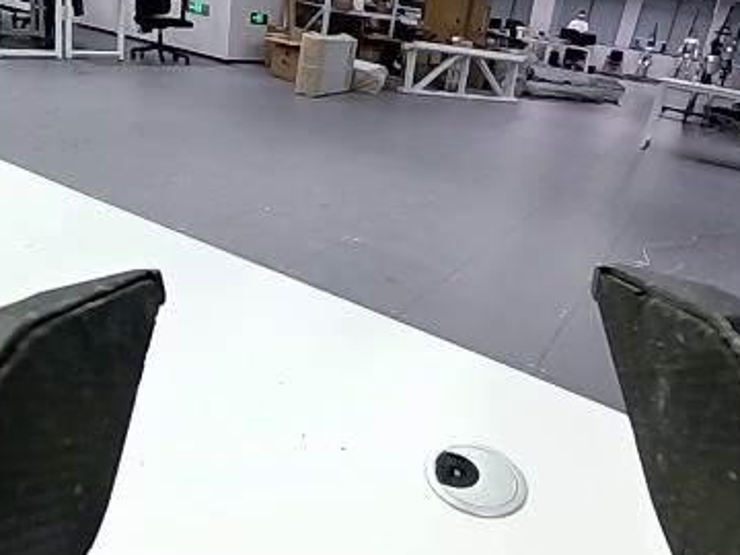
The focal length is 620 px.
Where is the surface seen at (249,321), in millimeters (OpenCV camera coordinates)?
(-93, 34, 482)

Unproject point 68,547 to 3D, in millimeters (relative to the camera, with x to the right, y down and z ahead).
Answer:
(-35, 32, 75)

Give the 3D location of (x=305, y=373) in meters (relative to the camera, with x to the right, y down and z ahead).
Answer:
(-0.044, 0.066, 0.433)

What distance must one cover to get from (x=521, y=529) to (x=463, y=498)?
33 millimetres

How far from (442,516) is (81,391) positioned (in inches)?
11.40

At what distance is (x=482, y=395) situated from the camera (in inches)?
17.29

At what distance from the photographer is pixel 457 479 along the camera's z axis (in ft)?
1.181

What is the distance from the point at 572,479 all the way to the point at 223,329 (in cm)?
25.9

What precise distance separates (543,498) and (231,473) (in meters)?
0.173

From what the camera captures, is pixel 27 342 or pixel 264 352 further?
pixel 264 352

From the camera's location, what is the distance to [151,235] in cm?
60.4

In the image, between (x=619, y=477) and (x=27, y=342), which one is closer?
(x=27, y=342)

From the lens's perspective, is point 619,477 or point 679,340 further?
point 619,477

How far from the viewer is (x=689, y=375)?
0.073 metres

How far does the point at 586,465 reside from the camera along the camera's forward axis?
38.8 cm

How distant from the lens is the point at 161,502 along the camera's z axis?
1.024 feet

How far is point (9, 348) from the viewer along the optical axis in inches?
2.58

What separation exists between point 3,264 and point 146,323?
48.6 centimetres

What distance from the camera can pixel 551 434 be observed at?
1.350ft

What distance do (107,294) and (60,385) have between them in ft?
0.052

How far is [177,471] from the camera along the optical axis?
1.090ft
